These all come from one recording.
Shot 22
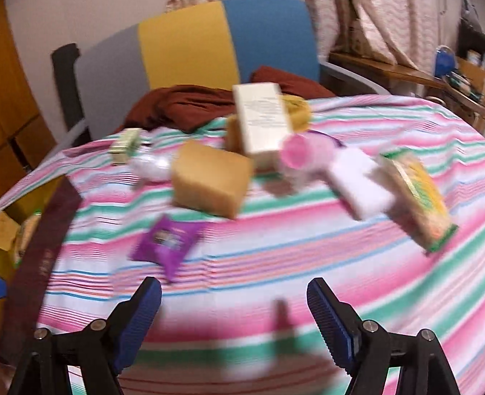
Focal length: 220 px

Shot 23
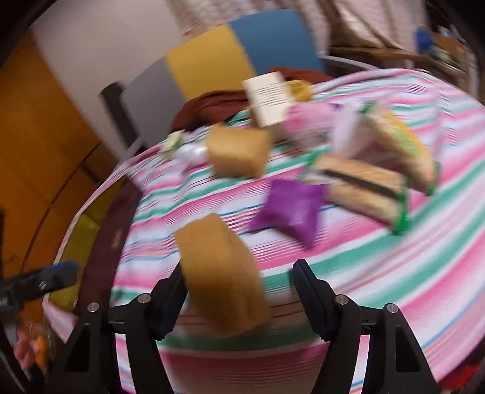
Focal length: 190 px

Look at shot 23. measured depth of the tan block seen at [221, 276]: 9.7 centimeters
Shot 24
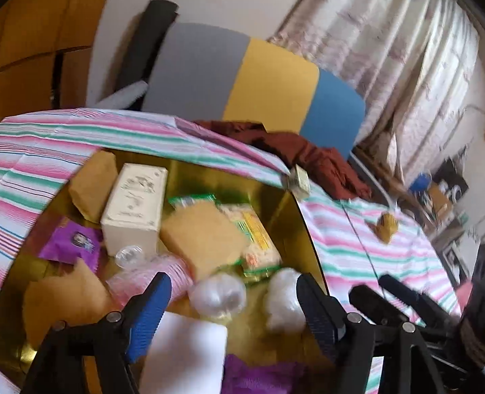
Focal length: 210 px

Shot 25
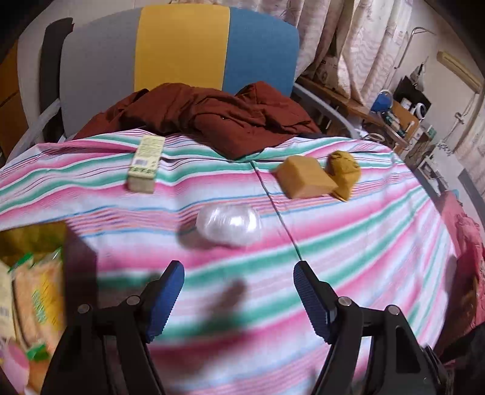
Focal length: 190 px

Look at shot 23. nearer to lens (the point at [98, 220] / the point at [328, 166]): The point at [328, 166]
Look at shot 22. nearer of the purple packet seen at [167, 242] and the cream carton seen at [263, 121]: The purple packet
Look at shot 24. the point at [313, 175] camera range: 46.5 centimeters
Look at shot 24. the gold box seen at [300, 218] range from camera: 25.0 centimeters
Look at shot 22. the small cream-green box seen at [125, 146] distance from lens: 31.5 centimeters
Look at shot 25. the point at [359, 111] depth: 75.2 centimeters
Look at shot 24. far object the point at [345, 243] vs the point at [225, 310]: The point at [345, 243]
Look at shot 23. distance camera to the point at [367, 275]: 10.7 centimeters
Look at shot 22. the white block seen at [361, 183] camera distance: 20.3 centimeters
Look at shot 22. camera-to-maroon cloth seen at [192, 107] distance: 36.4 centimeters
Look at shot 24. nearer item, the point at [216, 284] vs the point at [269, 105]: The point at [216, 284]
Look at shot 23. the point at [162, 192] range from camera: 30.4 centimeters
